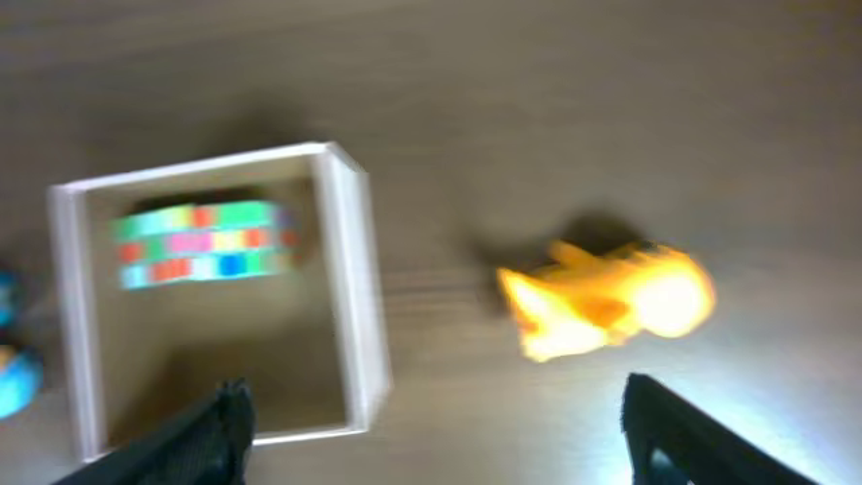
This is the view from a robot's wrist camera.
### Left or right: where is the container @ (283,330) relative to the jaws?
Left.

### In 3D, how far are the fingertips from the multicoloured cube @ (220,241) in m?
0.284 metres.

### L/R offset to the yellow duck toy @ (590,298) from the tips in m?
0.114 metres right.

